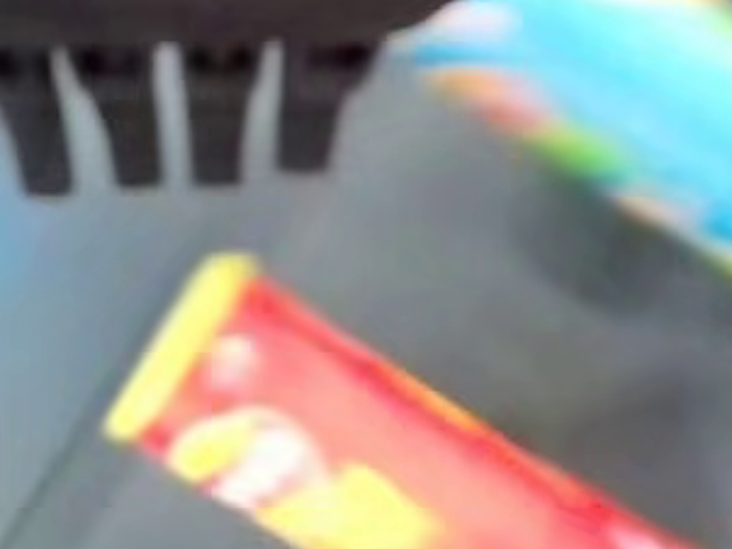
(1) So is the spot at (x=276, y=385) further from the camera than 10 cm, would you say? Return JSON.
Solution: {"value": true}
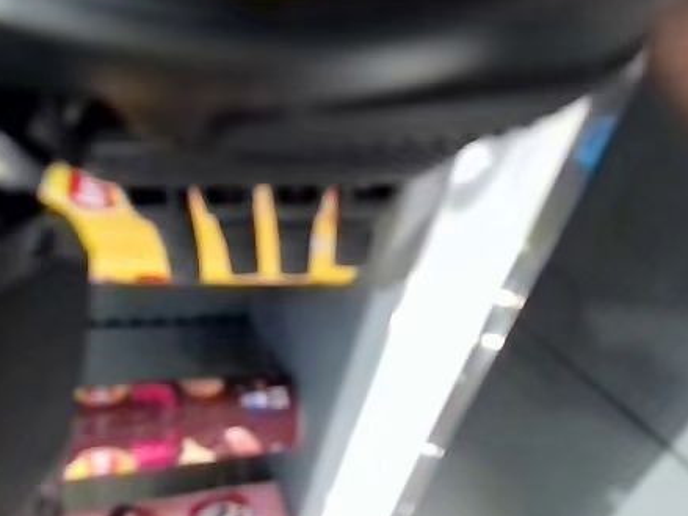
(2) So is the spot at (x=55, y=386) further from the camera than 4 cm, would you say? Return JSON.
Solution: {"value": true}
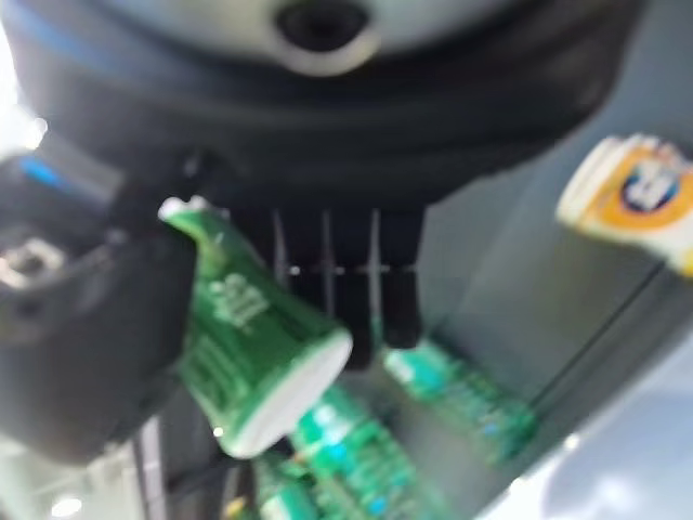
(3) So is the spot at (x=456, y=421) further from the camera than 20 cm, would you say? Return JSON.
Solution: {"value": true}
